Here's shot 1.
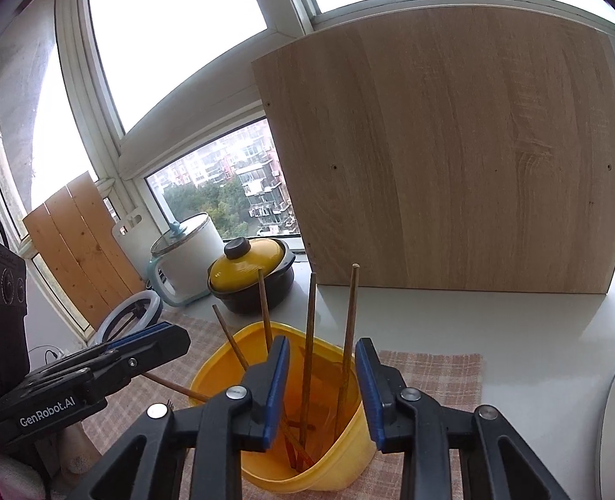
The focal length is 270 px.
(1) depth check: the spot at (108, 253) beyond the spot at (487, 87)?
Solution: yes
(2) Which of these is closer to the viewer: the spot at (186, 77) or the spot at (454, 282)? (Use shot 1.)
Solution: the spot at (454, 282)
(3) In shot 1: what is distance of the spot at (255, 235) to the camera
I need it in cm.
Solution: around 70.4 cm
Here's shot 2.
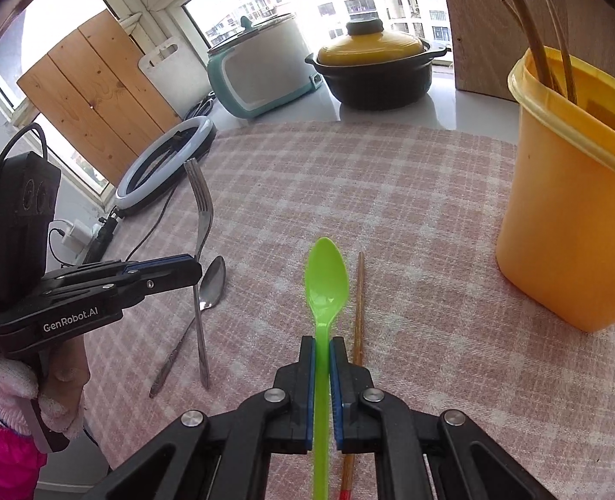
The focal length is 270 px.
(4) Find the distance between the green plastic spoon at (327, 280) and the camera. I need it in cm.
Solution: around 13.1 cm
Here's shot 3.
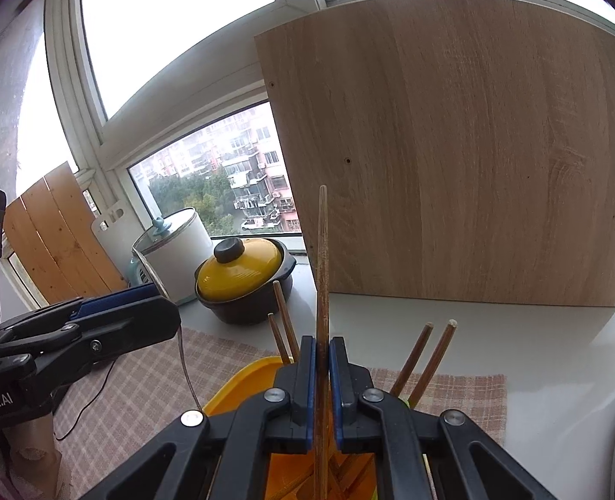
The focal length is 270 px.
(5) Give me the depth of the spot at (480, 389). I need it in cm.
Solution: around 21.9 cm
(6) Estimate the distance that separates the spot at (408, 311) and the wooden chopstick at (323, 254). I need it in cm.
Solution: around 26.3 cm
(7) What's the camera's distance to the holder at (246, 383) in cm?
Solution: around 17.7 cm
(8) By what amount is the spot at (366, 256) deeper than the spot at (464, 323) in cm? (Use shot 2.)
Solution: around 5.4 cm
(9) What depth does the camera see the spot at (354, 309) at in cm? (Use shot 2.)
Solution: around 18.6 cm
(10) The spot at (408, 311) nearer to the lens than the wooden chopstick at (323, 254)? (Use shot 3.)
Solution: no
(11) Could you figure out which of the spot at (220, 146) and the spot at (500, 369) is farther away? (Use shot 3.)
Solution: the spot at (220, 146)
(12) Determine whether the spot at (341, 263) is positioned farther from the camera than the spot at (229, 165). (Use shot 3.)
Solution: no
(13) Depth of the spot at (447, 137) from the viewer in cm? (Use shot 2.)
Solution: around 24.4 cm
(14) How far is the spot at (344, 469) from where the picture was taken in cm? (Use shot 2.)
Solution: around 12.6 cm
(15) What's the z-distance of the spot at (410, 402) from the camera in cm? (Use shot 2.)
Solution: around 13.8 cm
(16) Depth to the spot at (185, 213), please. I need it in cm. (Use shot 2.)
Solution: around 33.9 cm
